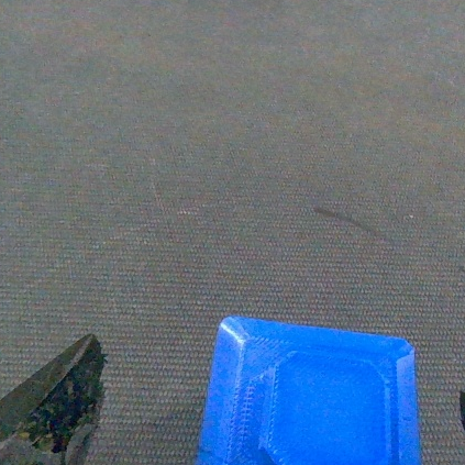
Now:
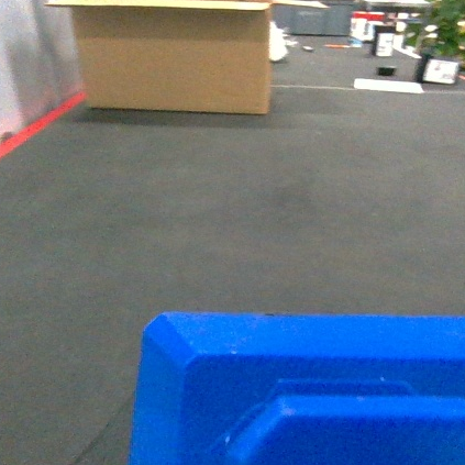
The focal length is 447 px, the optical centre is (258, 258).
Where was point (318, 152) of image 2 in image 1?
out of view
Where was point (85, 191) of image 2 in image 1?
out of view
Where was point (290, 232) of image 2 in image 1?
[248, 24]
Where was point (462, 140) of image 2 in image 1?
out of view
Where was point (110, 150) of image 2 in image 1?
out of view
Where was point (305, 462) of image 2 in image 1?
moved
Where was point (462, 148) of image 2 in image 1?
out of view
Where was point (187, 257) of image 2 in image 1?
[24, 75]
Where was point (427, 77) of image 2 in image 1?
out of view
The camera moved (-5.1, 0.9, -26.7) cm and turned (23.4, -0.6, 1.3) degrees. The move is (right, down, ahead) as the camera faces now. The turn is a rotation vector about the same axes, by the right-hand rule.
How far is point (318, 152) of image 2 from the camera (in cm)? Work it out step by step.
Match in image 1: out of view, so can't triangulate
Depth ≈ 90.7 cm
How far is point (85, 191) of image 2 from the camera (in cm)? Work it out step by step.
Match in image 1: out of view, so can't triangulate
Depth ≈ 71.7 cm
